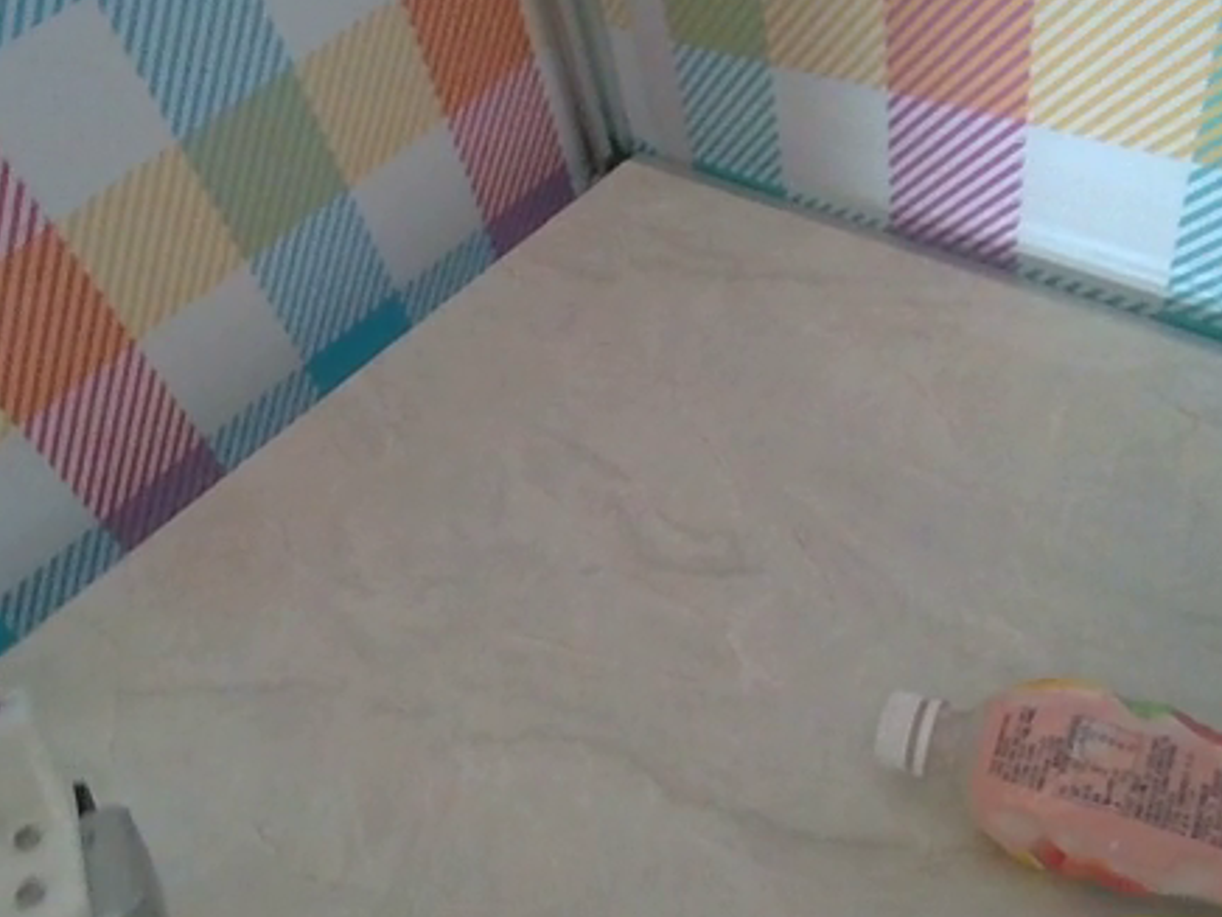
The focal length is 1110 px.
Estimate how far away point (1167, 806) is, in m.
0.36
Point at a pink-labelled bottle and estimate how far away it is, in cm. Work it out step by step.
Position in the image: (1108, 789)
Edges: (1163, 893), (1207, 728)
Size in the image = √((1207 − 1163)² + (893 − 728)²) = 171 px
Real size ≈ 5.7 cm
Distance from the camera = focal length × real size / size in the image = 1110 × 5.7 / 171 = 37.0 cm
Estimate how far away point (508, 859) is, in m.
0.48
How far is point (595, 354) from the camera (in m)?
0.67
